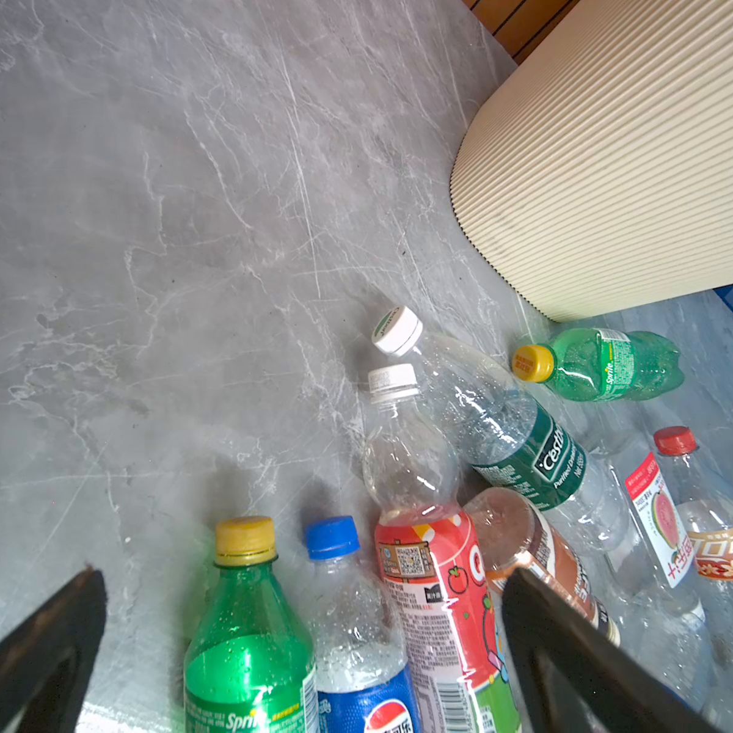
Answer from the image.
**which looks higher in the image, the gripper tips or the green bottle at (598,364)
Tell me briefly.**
In the image, the green bottle at (598,364) appears higher than the gripper tips.

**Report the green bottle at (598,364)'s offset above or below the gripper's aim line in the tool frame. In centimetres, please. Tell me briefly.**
It's 7.2 cm down in the gripper's frame.

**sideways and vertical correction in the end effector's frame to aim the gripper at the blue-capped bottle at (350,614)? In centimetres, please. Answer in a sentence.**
It's 2.5 cm right and 11.8 cm down in the gripper's frame.

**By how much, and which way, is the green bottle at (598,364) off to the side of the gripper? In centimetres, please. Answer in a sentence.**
The arm's lateral step to align the jaws with the green bottle at (598,364) is 25.2 cm right.

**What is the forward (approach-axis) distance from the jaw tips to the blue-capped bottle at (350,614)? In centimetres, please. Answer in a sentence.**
The blue-capped bottle at (350,614) lies ahead of the gripper tips, along the gripper axis, by 7.3 cm.

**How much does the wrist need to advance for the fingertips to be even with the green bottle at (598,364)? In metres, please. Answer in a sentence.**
Depth-wise, along the approach, the green bottle at (598,364) lies in front of the fingers by 0.245 m.

